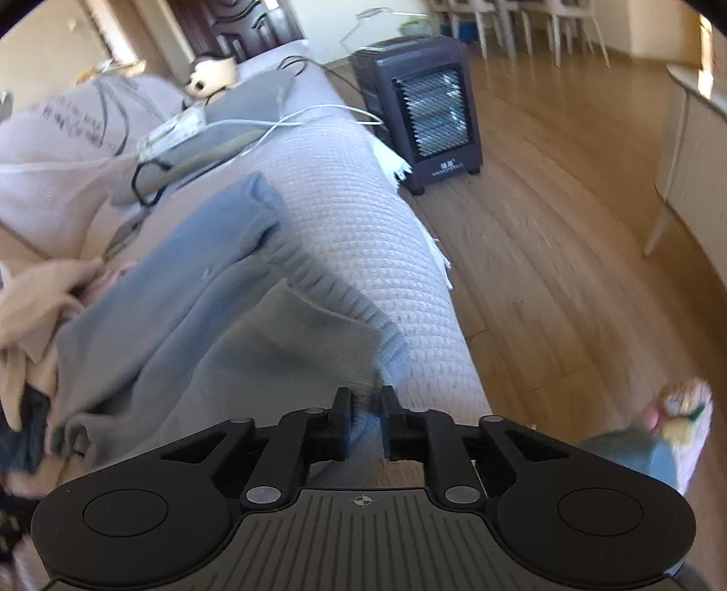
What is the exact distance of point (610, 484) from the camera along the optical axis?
0.050 meters

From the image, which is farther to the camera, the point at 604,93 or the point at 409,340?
the point at 604,93

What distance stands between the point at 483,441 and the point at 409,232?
25.0cm

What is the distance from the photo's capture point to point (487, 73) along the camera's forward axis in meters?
1.513

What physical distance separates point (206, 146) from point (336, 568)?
1.928 ft

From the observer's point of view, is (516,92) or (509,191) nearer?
(509,191)

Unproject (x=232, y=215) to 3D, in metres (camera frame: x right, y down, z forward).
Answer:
(-0.107, -0.080, 0.251)

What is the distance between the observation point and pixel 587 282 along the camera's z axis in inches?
23.59

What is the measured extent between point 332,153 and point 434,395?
0.291 metres

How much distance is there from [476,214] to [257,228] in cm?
71.3

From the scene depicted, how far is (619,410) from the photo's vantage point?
0.442 m

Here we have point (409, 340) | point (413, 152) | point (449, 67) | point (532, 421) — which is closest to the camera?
point (409, 340)

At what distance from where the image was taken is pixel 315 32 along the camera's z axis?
7.577ft

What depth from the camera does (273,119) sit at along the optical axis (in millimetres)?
445

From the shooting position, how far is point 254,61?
1274 mm

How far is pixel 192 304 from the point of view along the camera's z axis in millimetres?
227

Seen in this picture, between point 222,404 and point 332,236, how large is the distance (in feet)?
0.534

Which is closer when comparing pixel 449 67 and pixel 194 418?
pixel 194 418

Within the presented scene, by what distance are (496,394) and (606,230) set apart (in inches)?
20.23

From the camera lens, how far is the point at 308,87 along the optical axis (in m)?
0.625

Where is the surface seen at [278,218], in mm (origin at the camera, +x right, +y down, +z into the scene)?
(-62, -68, 227)

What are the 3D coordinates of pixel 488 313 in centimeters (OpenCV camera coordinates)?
(24.0, -0.5, 63.8)

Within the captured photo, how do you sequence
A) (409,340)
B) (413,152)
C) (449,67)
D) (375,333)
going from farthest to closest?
(413,152) > (449,67) > (409,340) > (375,333)
